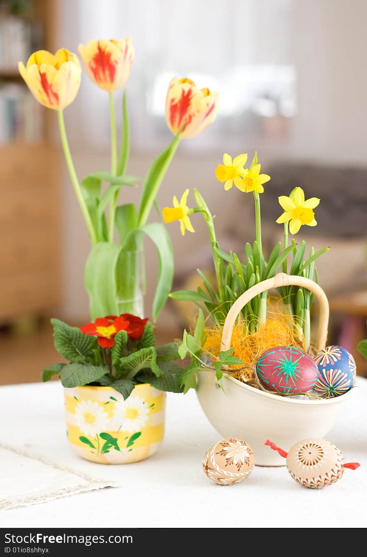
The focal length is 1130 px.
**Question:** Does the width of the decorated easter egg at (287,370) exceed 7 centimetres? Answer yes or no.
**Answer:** No

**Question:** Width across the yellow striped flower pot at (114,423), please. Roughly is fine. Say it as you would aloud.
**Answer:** Ten centimetres

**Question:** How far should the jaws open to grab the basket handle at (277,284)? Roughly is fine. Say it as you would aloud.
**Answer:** Ten centimetres

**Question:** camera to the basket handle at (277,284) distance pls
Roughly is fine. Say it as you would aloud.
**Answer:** One hundred twelve centimetres

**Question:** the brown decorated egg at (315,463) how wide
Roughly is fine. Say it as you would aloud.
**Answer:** Five centimetres

